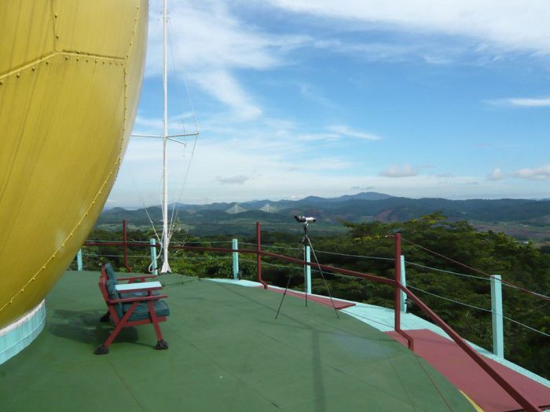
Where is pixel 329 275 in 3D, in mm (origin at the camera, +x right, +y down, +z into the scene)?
(2168, 2776, 16969)

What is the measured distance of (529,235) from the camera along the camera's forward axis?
2105 cm

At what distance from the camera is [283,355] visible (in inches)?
159

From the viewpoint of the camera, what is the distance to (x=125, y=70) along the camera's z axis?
3.23 metres

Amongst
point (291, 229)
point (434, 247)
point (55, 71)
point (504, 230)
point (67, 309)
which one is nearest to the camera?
point (55, 71)

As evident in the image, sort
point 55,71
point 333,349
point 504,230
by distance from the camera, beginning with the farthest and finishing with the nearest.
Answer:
point 504,230 > point 333,349 > point 55,71

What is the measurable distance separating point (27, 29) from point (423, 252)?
16.5 m

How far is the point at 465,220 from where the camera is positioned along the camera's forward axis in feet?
64.6

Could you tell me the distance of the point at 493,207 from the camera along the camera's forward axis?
51219 mm

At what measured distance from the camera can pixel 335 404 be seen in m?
3.06

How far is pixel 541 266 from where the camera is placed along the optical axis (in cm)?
1731

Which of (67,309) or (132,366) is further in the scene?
(67,309)

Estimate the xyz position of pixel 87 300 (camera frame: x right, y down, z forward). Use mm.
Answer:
(-2781, 1399, 6344)

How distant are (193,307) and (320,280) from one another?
408 inches

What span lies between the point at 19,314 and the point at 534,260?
19070 millimetres

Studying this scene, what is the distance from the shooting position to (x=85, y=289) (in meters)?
7.11

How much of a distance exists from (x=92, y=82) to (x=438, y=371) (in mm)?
3540

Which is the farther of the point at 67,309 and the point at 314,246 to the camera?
the point at 314,246

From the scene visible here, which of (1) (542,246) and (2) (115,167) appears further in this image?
(1) (542,246)

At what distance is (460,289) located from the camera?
13.3 m

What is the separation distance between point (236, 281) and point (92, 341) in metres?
3.55

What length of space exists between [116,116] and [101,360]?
7.26 ft

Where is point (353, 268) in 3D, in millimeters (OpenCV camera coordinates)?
(2978, 2394, 16281)
